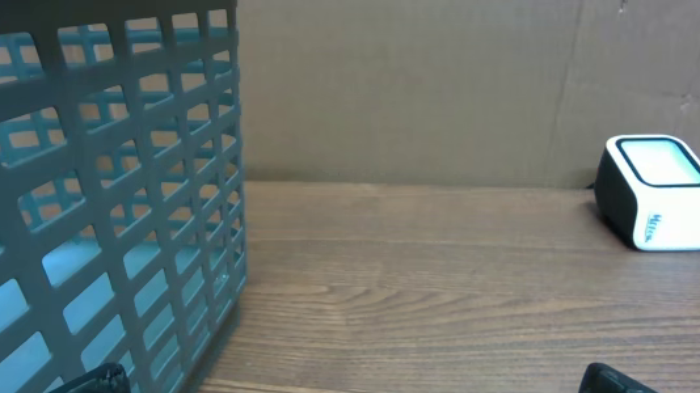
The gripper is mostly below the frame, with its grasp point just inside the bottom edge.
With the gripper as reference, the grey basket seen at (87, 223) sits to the left.
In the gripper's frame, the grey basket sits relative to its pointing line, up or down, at 0.2 inches up.
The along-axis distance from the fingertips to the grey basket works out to 3.0 inches.
